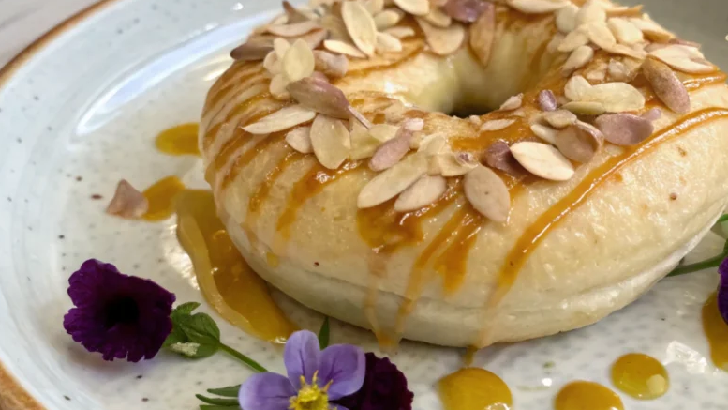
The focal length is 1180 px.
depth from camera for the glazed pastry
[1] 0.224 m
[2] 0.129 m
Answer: 1
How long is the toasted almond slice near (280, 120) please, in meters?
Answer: 0.014 m.
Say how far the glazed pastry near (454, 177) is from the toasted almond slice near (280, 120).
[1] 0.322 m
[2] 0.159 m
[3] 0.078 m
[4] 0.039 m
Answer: 4
